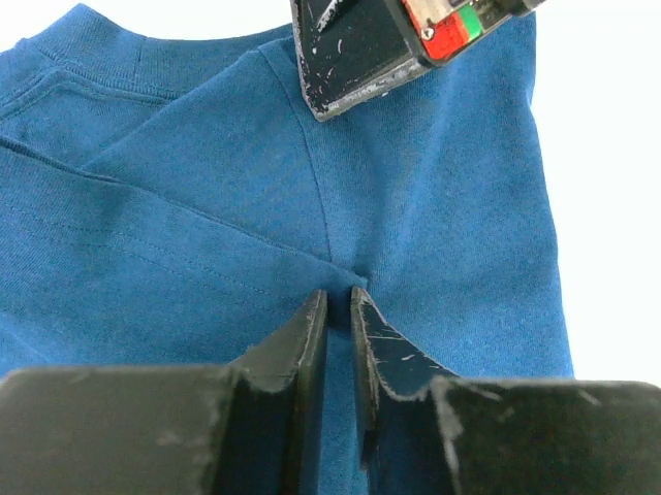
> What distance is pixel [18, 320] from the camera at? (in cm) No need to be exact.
Pixel [18, 320] sits about 15 cm away.
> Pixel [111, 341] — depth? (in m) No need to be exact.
Roughly 0.15 m.
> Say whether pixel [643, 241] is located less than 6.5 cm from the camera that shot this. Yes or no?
No.
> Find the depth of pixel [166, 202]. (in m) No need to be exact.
Its depth is about 0.15 m.
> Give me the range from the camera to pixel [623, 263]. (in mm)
The camera is 152 mm from pixel [623, 263].
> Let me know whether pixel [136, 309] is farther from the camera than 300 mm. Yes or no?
No.
